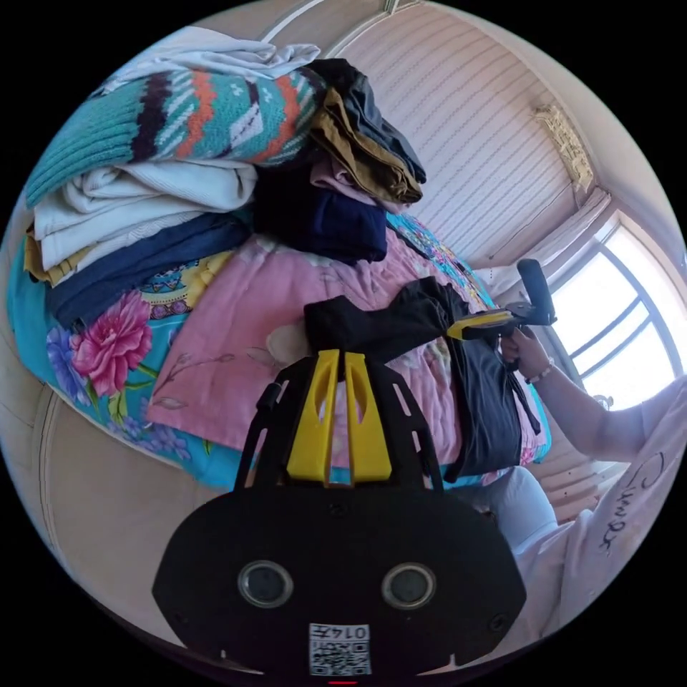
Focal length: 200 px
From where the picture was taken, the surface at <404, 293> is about 687 mm away.
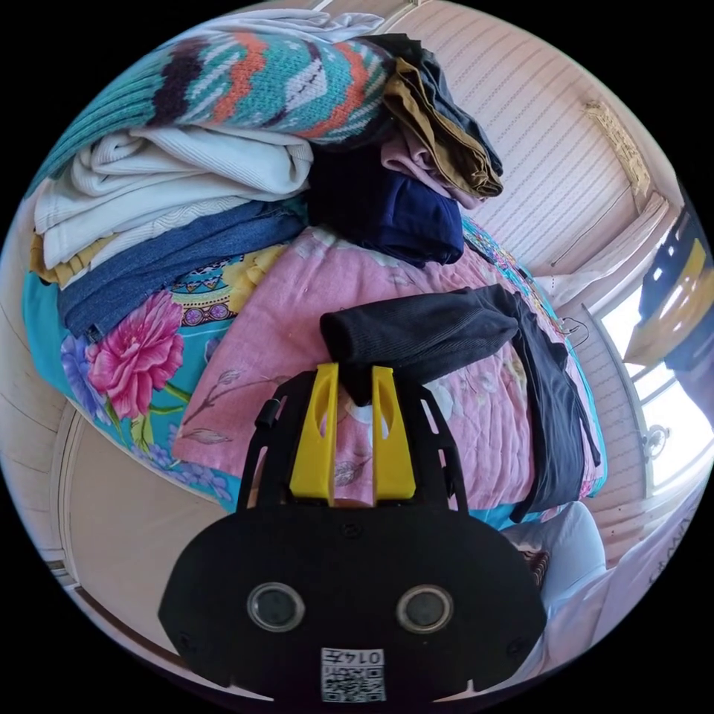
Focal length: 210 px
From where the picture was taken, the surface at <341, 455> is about 228 mm away.
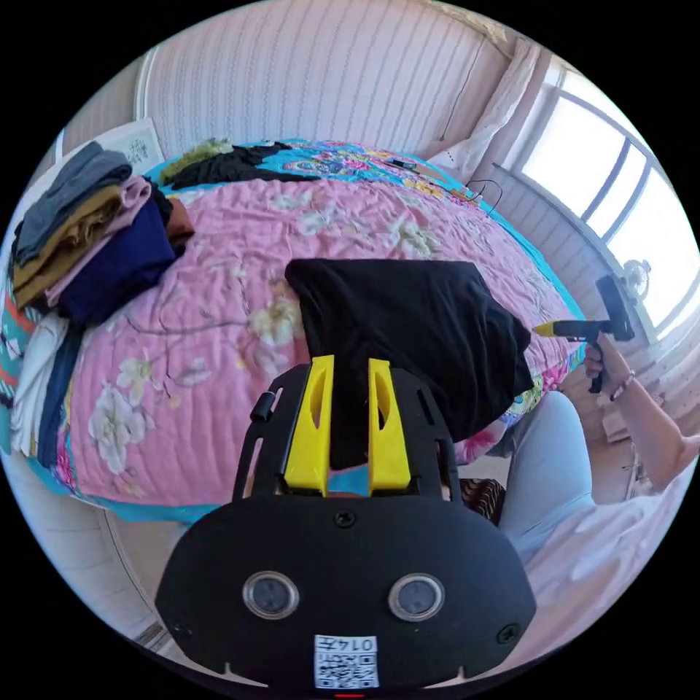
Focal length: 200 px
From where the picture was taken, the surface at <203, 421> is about 278 mm away.
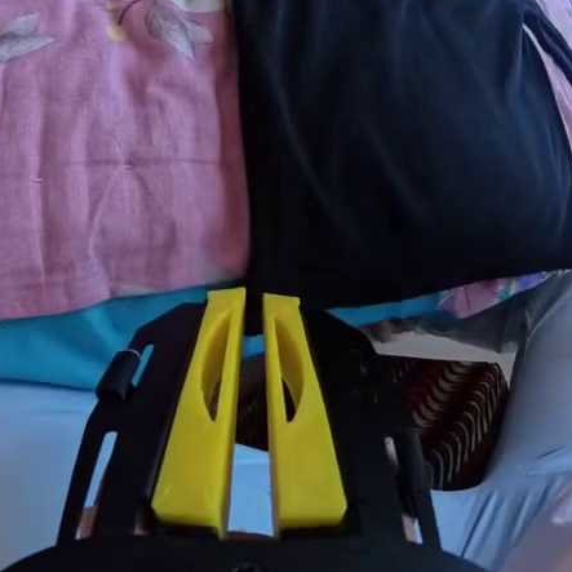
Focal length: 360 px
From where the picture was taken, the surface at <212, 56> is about 285 mm away.
